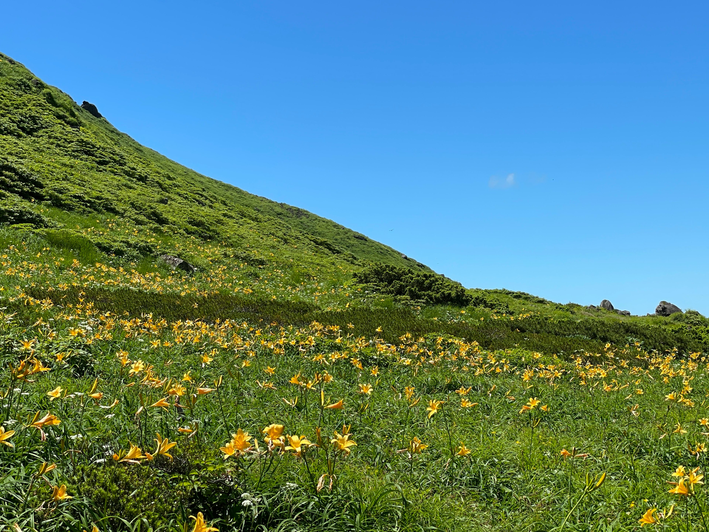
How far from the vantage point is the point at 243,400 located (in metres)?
5.18

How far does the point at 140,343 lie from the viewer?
24.6ft

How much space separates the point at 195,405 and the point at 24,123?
4370 cm

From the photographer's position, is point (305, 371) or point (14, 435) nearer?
point (14, 435)

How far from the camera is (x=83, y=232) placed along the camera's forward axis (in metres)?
20.6

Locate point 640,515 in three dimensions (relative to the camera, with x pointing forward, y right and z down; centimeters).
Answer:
(339, 227, 198)

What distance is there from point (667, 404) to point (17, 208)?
2506 centimetres

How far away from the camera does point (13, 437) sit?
3.36 meters

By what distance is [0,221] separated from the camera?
19031mm

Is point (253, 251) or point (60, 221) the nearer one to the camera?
point (60, 221)

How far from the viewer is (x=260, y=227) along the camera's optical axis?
42750 millimetres

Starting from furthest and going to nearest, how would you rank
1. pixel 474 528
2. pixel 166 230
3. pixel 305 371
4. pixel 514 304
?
pixel 166 230 > pixel 514 304 > pixel 305 371 > pixel 474 528

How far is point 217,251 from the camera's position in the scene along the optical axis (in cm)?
2689

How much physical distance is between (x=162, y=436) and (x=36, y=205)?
23965 mm

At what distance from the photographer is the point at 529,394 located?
272 inches

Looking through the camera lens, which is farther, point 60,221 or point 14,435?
point 60,221

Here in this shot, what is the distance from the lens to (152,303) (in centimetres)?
1234

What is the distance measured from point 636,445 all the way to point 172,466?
5.14 metres

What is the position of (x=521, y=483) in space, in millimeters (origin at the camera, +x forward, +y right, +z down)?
(3975, 1559, 2031)

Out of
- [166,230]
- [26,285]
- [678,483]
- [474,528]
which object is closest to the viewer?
[678,483]

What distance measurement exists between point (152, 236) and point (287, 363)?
20681 mm

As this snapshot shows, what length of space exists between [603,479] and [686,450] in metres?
3.02

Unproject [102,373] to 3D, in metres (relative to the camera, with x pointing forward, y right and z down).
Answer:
(5.77, -3.41, 1.45)
